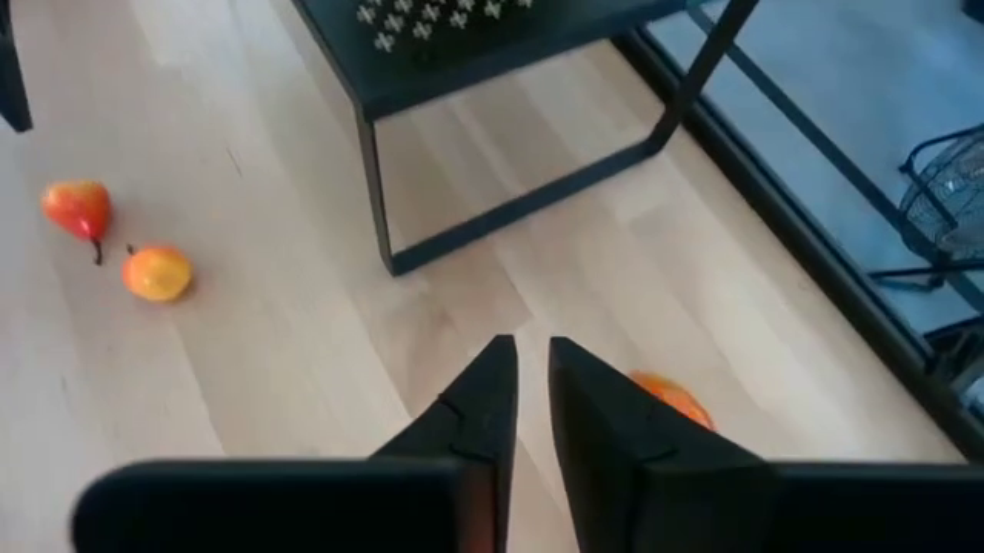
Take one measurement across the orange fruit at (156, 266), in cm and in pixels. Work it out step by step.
Actual span: about 2.9 cm
Edge pixels: (156, 246), (156, 300)
Span in pixels = 300 - 246 = 54 px
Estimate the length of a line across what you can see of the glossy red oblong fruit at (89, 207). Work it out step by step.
Actual span: about 3.0 cm
Edge pixels: (67, 231), (105, 191)
Span in pixels = sqrt((105 - 67)^2 + (231 - 191)^2) = 55 px
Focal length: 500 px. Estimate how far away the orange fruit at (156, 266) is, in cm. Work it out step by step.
Distance = focal length * actual span / span in pixels = 500 * 2.9 / 54 = 26.9 cm
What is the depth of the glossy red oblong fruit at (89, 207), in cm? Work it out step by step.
Distance = focal length * actual span / span in pixels = 500 * 3.0 / 55 = 27.3 cm
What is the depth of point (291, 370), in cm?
28.2
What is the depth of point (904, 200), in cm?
147.6
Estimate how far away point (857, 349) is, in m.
0.337
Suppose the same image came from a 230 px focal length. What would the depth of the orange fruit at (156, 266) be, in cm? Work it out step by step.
Distance = focal length * actual span / span in pixels = 230 * 2.9 / 54 = 12.4 cm
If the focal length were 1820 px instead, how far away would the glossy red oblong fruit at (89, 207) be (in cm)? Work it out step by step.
Distance = focal length * actual span / span in pixels = 1820 * 3.0 / 55 = 99.3 cm
